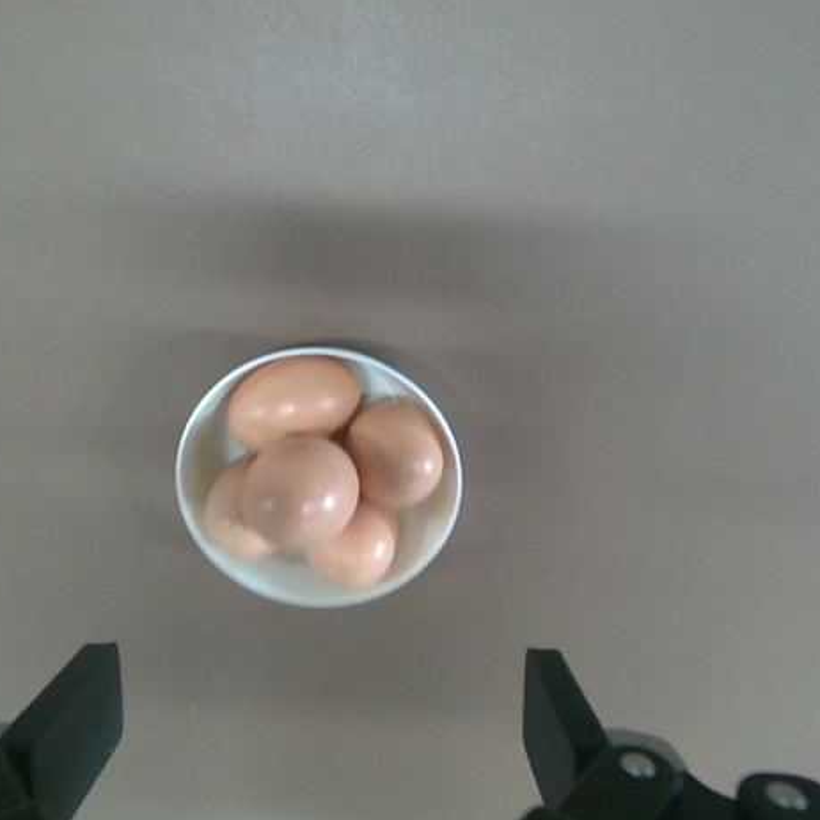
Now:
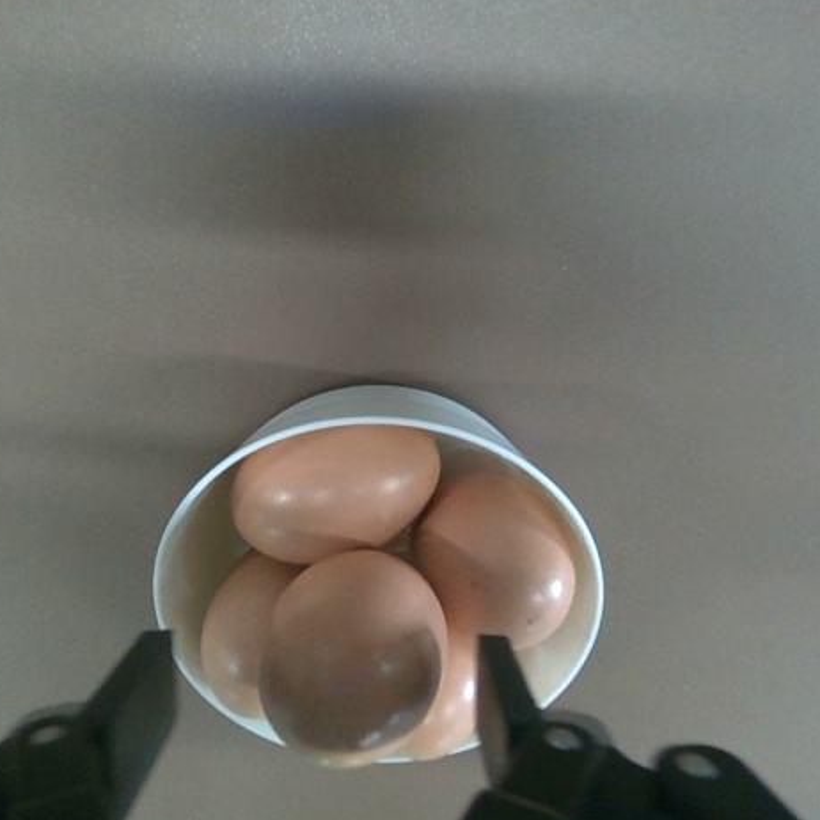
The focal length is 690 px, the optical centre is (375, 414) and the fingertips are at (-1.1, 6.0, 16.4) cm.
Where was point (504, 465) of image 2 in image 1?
[404, 395]
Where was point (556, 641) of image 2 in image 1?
[435, 509]
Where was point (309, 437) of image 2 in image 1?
[278, 365]
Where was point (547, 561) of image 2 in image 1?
[424, 447]
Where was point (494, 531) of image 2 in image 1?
[392, 427]
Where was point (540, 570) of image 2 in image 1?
[419, 451]
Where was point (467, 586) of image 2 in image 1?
[373, 459]
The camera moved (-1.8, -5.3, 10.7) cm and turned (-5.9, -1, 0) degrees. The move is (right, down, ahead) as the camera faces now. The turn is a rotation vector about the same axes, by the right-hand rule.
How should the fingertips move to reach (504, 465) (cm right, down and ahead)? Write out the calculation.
Same point in image 1: (404, 395)
Lens distortion: small
Corrected for the turn = (404, 395) rotated by (5.9, 1, 0) degrees = (416, 323)
Disparity in y = 323 − 465 = -142 px
Pixels from centre = 323 − 414 = -91 px
Depth = (focal length × move down − pixels from centre × move ahead) ÷ disparity = (690 × (-5.3) − (-91) × 10.7) ÷ (-142) = (-3657 − (-973.7)) ÷ (-142) = -2683.3 ÷ (-142) = 18.9 cm
Right of the camera = (x − centre x) × depth ÷ focal length = (504 − 375) × 18.9 ÷ 690 = 3.5 cm
Down from the camera = (y − centre y) × depth ÷ focal length = (465 − 414) × 18.9 ÷ 690 = 1.4 cm
From the fingertips = (right, down, depth) − fingertips = (3.5, 1.4, 18.9) − (-1.1, 6.0, 16.4) = (4.6, -4.6, 2.5) cm
Would closing now pinch that exact spot? no
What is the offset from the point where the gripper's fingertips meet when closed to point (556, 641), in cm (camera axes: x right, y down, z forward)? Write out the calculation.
Same point in image 1: (435, 509)
Lens distortion: small
Corrected for the turn = (435, 509) rotated by (5.9, 1, 0) degrees = (447, 437)
Disparity in y = 437 − 641 = -204 px
Pixels from centre = 437 − 414 = 23 px
Depth = (focal length × move down − pixels from centre × move ahead) ÷ disparity = (690 × (-5.3) − 23 × 10.7) ÷ (-204) = (-3657 − 246.1) ÷ (-204) = -3903.1 ÷ (-204) = 19.1 cm
Right of the camera = (x − centre x) × depth ÷ focal length = (556 − 375) × 19.1 ÷ 690 = 5.0 cm
Down from the camera = (y − centre y) × depth ÷ focal length = (641 − 414) × 19.1 ÷ 690 = 6.3 cm
From the fingertips = (right, down, depth) − fingertips = (5.0, 6.3, 19.1) − (-1.1, 6.0, 16.4) = (6.1, 0.3, 2.7) cm
Would closing now pinch that exact spot? no
